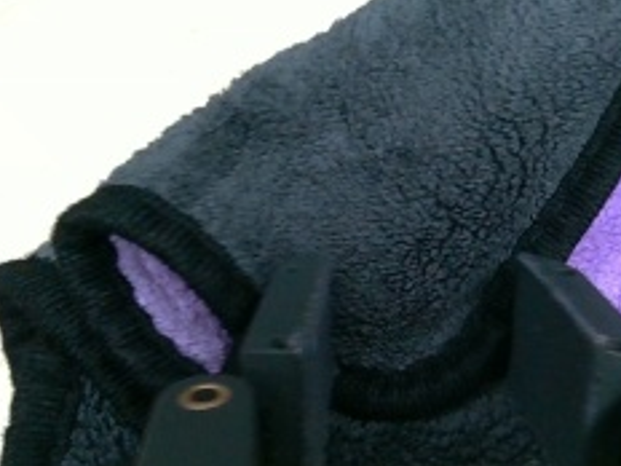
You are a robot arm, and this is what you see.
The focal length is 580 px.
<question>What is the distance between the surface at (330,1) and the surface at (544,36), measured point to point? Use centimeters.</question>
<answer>Around 7cm.</answer>
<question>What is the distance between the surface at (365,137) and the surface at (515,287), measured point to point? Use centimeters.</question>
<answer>Around 4cm.</answer>
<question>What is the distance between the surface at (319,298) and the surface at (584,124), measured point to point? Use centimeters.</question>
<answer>Around 7cm.</answer>
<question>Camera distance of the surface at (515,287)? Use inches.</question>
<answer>Around 4in.</answer>
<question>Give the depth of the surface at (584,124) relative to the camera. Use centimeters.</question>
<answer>Around 11cm.</answer>
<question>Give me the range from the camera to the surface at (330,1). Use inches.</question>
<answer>Around 7in.</answer>
